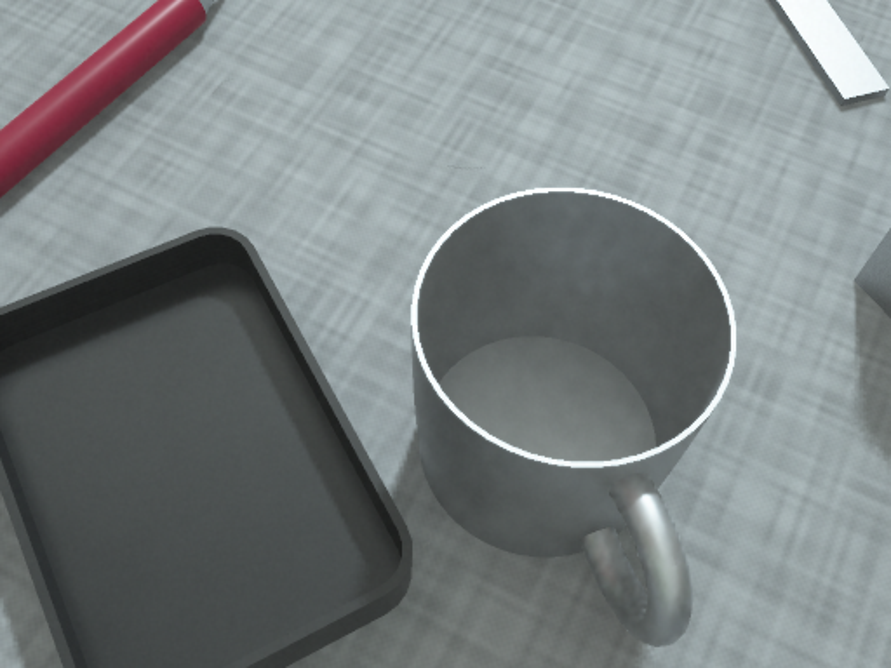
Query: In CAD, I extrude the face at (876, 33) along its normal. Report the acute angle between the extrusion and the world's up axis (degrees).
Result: 0
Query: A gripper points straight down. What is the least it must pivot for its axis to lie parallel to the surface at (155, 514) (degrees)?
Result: 90
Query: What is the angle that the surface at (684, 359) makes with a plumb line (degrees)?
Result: 2
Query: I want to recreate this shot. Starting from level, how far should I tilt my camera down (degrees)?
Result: 60
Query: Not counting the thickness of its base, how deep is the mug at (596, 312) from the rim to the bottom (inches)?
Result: 2.7
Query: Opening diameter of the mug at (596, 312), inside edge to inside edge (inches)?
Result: 2.9
